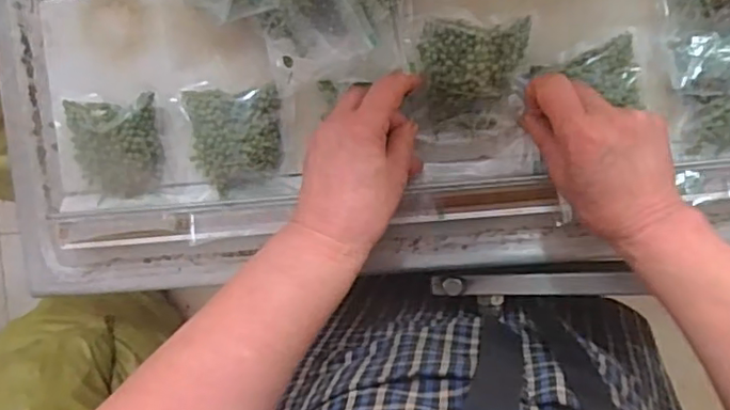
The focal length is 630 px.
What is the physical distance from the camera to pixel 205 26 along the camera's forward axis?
1.664 feet

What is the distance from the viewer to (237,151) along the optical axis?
49.2 centimetres

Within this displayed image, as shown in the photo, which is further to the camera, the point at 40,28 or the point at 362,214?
the point at 40,28

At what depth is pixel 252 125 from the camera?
493 mm

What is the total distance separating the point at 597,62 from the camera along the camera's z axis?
45.5 centimetres

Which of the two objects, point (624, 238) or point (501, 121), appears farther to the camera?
point (501, 121)

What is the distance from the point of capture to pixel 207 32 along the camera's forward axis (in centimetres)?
50.8

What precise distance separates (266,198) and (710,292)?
31.9cm

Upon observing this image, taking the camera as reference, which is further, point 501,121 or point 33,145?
point 33,145

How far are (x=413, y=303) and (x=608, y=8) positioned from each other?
1.074ft

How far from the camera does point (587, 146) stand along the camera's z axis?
39.3cm

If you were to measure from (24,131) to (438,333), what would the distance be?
40.8 cm

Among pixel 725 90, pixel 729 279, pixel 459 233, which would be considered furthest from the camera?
pixel 459 233

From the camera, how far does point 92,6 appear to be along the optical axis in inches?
20.69

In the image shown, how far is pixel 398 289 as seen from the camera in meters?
0.681

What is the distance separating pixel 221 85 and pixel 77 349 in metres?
0.823

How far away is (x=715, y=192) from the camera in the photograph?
0.459 meters

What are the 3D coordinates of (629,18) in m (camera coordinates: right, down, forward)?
(0.196, -0.138, 0.465)

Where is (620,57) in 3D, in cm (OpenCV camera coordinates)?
(18.5, -10.7, 45.4)

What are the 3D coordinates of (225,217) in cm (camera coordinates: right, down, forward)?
(-11.3, 1.0, 50.9)

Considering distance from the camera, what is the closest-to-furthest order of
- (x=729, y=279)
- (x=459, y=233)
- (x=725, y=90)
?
(x=729, y=279) < (x=725, y=90) < (x=459, y=233)

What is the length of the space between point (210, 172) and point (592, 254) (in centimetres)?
31.9

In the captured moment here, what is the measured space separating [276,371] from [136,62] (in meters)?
0.304
